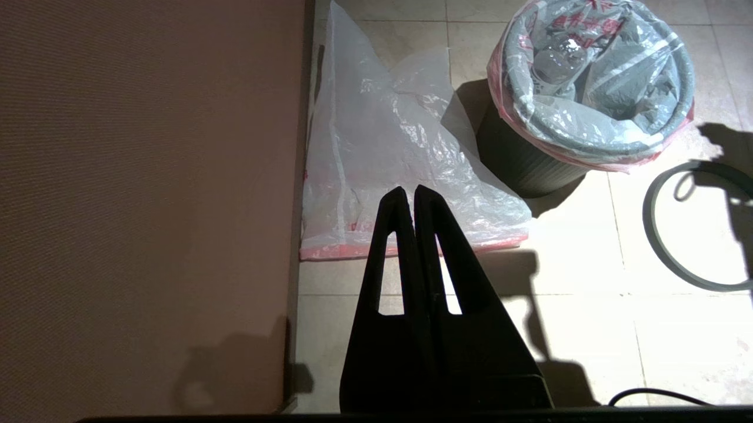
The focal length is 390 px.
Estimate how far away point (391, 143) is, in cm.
65.7
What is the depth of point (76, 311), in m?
0.202
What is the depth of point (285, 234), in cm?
60.7
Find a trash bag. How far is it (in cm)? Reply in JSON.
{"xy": [589, 69], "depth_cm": 59.5}
